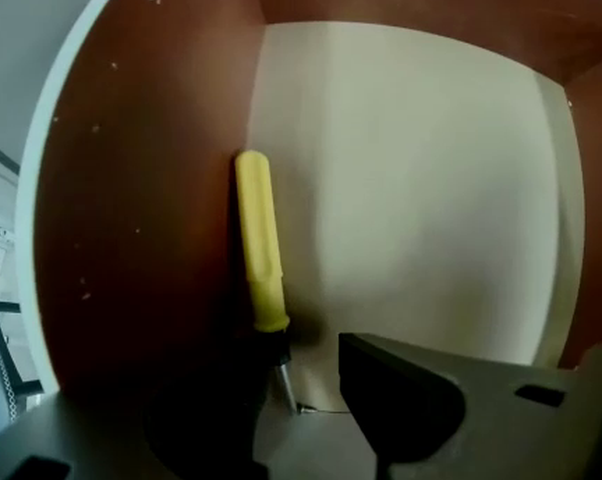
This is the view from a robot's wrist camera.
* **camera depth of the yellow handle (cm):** 10
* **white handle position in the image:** not found
